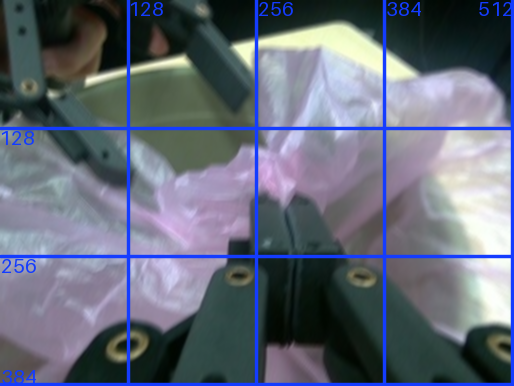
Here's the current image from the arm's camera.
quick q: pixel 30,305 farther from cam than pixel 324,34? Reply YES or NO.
NO.
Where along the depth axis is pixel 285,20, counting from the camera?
113.7cm.
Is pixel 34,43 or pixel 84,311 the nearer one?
Pixel 84,311.
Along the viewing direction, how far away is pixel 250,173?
12.7cm.
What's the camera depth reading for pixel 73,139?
13.0cm.
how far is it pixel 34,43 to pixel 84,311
10.5cm.
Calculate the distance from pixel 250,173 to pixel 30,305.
7.8cm.
